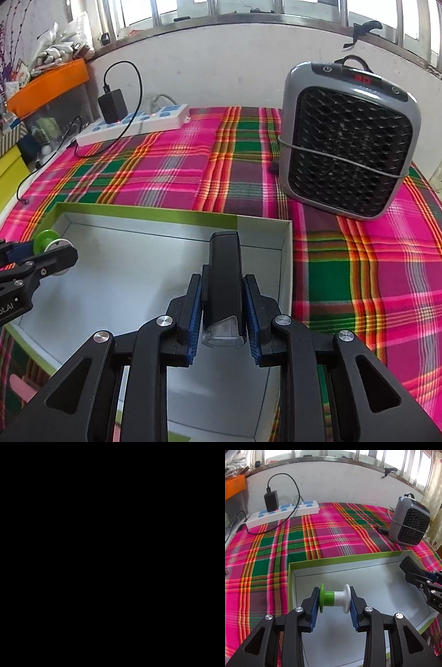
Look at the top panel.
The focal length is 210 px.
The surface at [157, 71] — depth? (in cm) 39.7 centimeters
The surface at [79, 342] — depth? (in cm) 11.7 centimeters
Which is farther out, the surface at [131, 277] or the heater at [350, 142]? the surface at [131, 277]
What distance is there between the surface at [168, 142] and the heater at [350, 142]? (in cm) 25.7 centimeters
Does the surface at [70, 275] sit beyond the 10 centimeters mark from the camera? yep
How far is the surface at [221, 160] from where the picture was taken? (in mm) 252 millimeters
